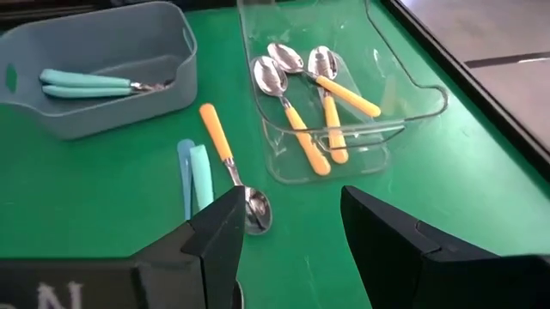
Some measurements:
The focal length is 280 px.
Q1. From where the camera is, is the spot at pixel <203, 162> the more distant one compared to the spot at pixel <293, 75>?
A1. no

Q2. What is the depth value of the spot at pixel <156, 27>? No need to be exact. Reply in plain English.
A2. Its depth is about 39 cm.

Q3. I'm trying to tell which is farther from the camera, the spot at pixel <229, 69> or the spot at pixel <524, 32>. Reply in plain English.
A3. The spot at pixel <524, 32> is deeper.

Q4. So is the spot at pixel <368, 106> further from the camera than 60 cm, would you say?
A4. no

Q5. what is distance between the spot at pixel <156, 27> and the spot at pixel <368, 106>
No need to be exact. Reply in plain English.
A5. About 31 cm, straight-line.

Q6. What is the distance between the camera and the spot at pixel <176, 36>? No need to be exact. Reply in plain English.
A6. 39 cm or so.

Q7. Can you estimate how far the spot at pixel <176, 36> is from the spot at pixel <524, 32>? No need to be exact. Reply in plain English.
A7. 264 cm

